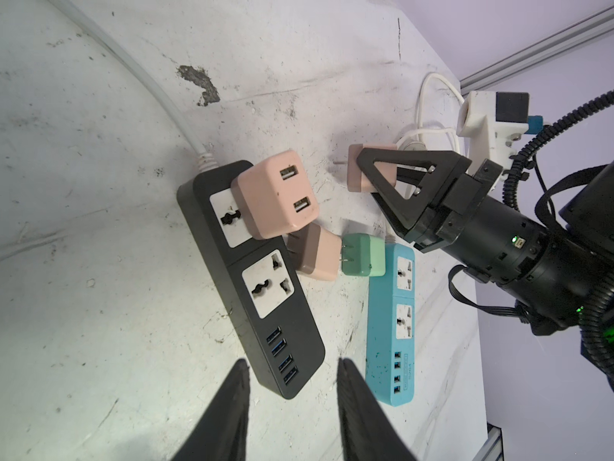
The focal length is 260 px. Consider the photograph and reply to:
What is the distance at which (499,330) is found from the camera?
57.7 cm

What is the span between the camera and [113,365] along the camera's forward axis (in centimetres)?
14.4

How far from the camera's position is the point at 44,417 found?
12.4 centimetres

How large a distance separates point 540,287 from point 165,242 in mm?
269

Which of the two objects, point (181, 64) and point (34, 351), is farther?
point (181, 64)

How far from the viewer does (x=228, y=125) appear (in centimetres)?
20.5

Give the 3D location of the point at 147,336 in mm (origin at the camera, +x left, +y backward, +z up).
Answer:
(98, -157, -61)

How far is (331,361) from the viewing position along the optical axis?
10.18 inches

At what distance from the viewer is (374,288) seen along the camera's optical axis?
0.995 feet

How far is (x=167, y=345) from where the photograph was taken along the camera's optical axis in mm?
163

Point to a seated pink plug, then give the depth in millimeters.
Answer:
[276,195], 141 millimeters

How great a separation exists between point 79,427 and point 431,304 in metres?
0.424

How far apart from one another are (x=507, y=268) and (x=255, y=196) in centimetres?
19.7

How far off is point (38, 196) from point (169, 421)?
0.466 feet

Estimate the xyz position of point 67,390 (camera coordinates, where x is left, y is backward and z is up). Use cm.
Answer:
(12.4, -13.1, -7.8)

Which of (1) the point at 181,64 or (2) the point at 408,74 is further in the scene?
(2) the point at 408,74

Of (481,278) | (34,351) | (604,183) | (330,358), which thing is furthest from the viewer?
(330,358)

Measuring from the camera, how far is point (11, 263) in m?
0.121
